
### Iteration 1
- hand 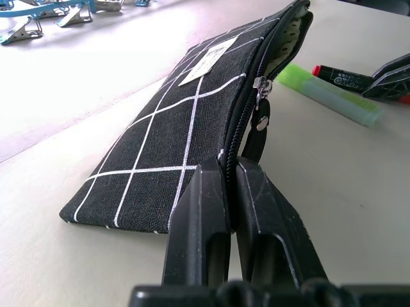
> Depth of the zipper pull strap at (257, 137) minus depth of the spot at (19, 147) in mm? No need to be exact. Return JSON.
{"result_mm": -80}

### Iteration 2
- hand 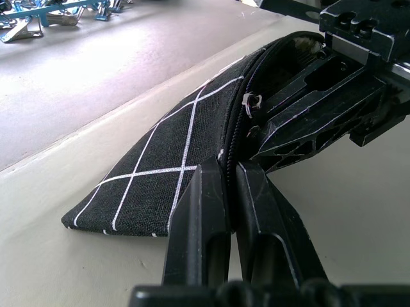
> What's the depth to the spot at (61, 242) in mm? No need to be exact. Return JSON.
{"result_mm": 152}
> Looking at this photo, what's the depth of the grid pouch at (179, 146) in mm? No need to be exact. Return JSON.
{"result_mm": 130}
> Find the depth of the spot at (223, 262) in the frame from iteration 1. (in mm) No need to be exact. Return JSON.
{"result_mm": 65}
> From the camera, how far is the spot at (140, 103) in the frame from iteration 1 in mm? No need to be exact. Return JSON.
{"result_mm": 251}
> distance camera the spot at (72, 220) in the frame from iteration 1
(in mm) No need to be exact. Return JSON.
{"result_mm": 157}
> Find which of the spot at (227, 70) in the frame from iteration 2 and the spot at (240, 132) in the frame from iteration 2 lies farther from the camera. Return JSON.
{"result": "spot at (227, 70) in the frame from iteration 2"}
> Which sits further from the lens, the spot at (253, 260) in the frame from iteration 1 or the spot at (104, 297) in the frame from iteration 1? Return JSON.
{"result": "spot at (104, 297) in the frame from iteration 1"}
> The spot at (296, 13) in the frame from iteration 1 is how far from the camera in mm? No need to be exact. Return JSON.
{"result_mm": 144}
